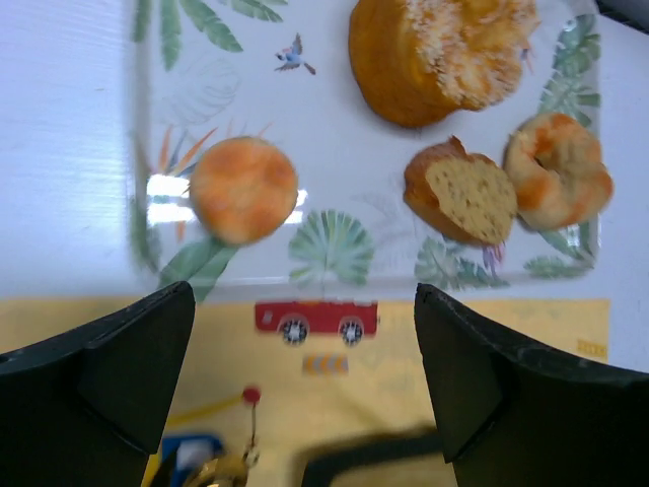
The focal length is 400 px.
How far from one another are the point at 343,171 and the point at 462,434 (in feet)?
0.770

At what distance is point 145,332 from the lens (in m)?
0.109

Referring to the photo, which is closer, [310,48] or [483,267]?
[310,48]

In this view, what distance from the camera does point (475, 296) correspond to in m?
0.366

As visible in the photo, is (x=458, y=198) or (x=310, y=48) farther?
(x=458, y=198)

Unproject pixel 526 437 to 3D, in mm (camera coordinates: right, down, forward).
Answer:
(36, 33, 68)

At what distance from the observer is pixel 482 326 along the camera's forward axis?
98mm

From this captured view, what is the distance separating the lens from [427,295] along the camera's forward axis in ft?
0.426

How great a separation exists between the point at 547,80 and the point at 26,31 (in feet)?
1.441

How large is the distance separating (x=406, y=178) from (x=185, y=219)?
0.176 m

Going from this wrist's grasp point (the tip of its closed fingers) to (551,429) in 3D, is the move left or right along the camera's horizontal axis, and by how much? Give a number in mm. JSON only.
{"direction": "right", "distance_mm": 42}

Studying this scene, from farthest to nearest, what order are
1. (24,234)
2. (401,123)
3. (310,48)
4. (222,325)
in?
1. (401,123)
2. (310,48)
3. (222,325)
4. (24,234)

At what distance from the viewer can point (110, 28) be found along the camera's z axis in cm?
24.8

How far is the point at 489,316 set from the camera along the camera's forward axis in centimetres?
37.3

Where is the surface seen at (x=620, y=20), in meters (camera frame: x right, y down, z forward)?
(0.351, -0.262, 0.457)

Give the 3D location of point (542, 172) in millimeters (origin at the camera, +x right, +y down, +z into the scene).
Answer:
(202, -67, 354)

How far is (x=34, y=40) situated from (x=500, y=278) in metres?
0.399

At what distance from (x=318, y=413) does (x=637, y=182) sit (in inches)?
18.15

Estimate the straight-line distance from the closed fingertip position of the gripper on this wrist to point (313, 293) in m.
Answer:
0.152

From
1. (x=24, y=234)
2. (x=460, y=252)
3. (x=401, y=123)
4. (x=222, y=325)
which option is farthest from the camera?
(x=460, y=252)

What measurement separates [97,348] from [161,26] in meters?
0.245

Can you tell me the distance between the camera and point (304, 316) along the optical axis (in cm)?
29.9

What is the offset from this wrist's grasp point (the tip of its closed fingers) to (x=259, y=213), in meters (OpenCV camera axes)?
(-0.030, -0.038, 0.098)

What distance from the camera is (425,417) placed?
0.344 meters

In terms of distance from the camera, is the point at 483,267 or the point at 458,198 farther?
the point at 483,267

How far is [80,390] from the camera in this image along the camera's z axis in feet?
0.263

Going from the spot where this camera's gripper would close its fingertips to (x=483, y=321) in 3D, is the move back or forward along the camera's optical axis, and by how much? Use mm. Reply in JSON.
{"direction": "back", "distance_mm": 46}
